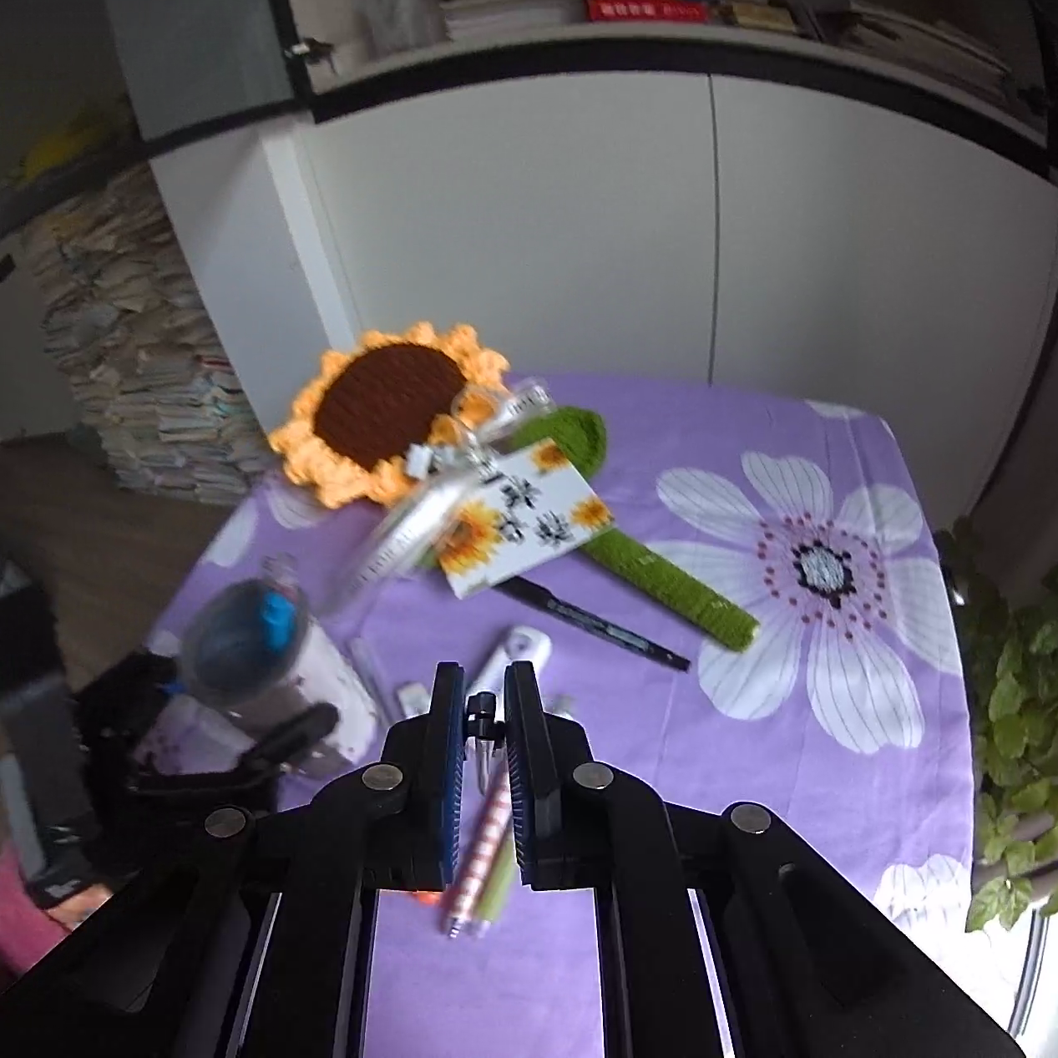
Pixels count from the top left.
> Roughly how long would you say the card @ column 534, row 513 is?
0.109 m
> Tell me how far it is between the black marker @ column 520, row 589 and the card @ column 534, row 513.
0.050 m
> How much distance separates the camera from the card @ column 534, row 513?
0.334 m
